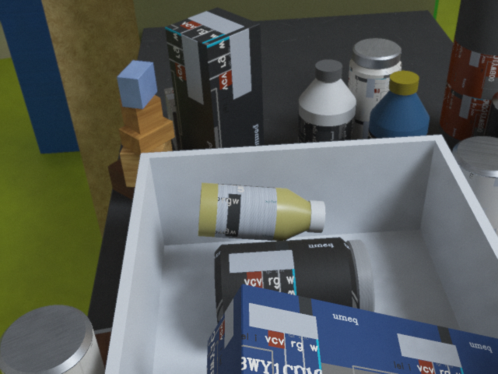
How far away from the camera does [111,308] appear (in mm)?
607

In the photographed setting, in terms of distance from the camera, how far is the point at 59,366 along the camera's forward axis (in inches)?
16.02

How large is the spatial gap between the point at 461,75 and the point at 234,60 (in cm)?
26.5

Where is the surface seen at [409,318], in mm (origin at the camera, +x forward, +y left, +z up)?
(576, -152, -124)

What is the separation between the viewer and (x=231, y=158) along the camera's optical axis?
0.604m

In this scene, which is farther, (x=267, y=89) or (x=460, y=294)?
(x=267, y=89)

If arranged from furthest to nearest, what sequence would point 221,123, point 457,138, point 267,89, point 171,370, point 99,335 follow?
point 267,89
point 457,138
point 221,123
point 99,335
point 171,370

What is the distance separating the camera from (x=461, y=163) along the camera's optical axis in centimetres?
57.3

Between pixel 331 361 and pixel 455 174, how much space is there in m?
0.259

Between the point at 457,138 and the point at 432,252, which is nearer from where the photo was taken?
the point at 432,252

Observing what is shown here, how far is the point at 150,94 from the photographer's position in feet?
2.148

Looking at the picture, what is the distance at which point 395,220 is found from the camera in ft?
2.179

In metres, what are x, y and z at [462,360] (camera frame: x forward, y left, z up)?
(0.413, -0.144, -0.117)

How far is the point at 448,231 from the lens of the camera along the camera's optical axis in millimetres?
580

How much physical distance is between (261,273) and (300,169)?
141 millimetres

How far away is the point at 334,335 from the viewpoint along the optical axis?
0.388 metres

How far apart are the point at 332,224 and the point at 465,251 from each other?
161 millimetres
